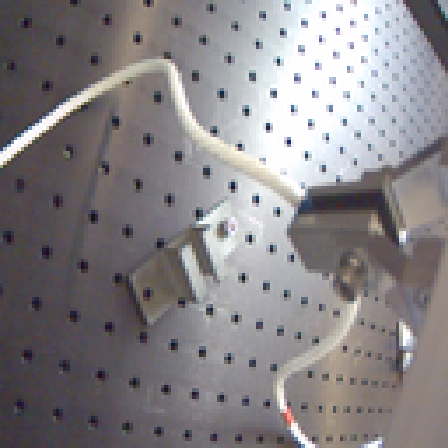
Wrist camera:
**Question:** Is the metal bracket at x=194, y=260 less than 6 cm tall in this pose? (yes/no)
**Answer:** Yes.

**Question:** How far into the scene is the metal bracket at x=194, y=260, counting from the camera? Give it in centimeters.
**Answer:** That's 23.3 cm.

